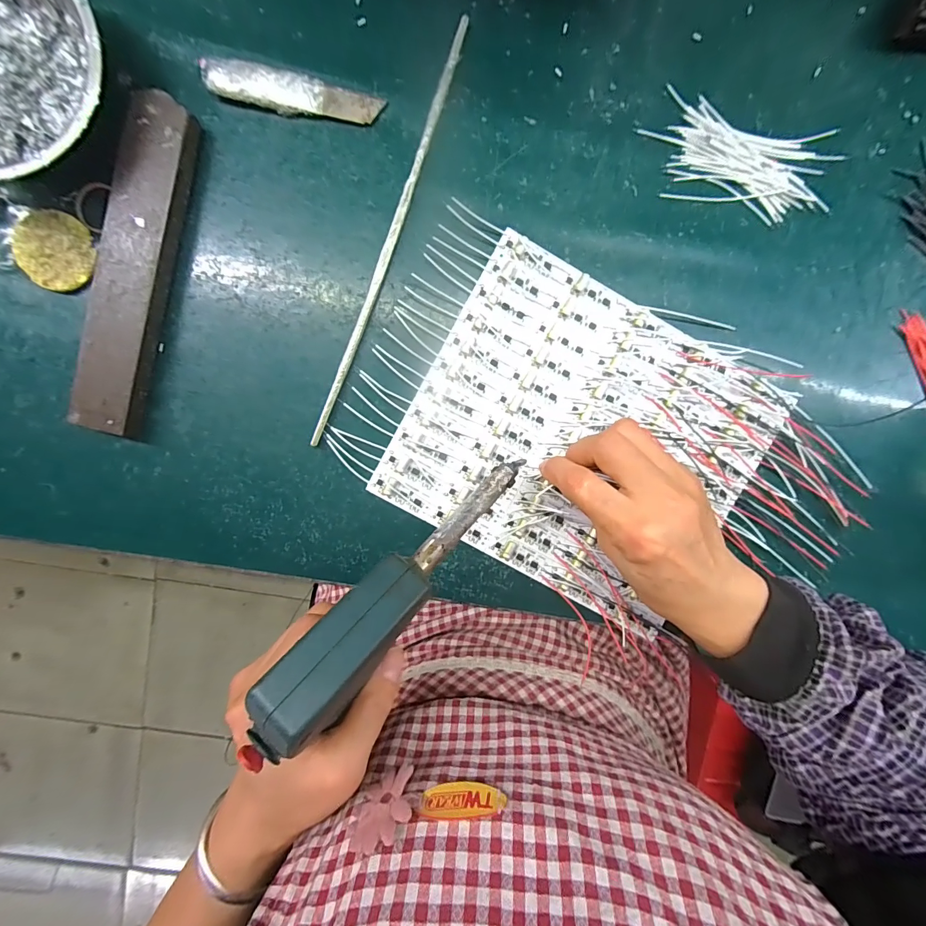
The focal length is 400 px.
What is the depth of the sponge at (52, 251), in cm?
24.5
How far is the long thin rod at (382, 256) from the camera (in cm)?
25.7
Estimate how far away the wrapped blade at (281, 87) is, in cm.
24.4
